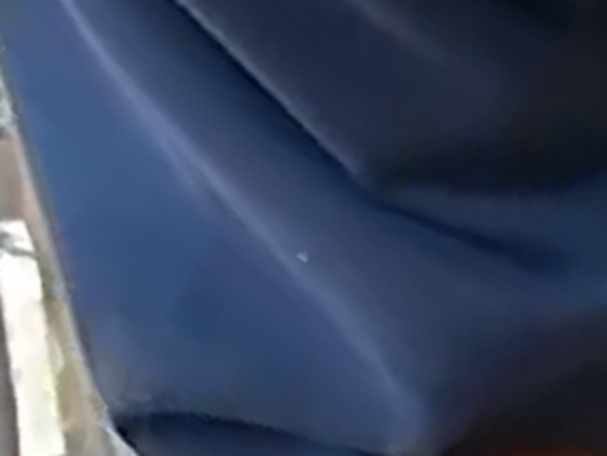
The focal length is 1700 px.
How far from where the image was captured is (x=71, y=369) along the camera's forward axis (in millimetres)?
1361

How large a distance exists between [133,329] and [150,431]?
18 mm

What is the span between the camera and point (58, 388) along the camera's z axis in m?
1.351

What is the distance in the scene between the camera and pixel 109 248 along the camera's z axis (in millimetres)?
290

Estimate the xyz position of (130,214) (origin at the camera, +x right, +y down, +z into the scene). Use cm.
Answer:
(-2.9, -0.2, 28.7)

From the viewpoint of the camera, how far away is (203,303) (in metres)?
0.279

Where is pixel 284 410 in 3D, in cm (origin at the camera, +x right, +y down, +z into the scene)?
(-0.3, 2.9, 27.2)

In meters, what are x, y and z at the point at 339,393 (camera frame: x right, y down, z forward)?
(0.006, 0.026, 0.265)

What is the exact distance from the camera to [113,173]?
288 mm

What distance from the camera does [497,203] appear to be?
0.793 feet

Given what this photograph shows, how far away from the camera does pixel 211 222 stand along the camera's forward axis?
279mm

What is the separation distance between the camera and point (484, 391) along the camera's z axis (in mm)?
255

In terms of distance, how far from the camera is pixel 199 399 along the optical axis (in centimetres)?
27.8
